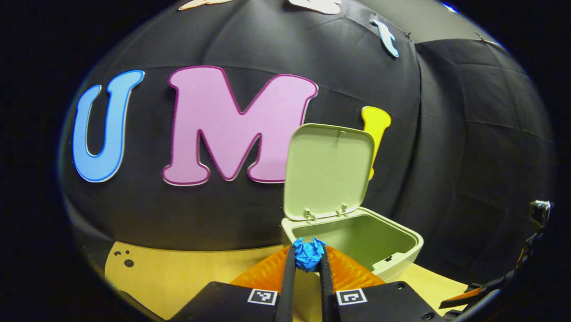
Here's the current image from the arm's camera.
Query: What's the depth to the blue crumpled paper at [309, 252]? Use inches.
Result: About 4.8 inches.
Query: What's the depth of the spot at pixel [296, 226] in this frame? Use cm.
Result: The depth is 27.2 centimetres.
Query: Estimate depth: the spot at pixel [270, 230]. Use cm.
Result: I'd estimate 48.0 centimetres.
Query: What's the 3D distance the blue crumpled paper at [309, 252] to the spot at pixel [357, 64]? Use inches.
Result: I get 21.7 inches.
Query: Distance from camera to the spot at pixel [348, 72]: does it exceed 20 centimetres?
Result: Yes
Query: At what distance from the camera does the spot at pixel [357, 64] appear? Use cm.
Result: I'd say 39.8 centimetres.
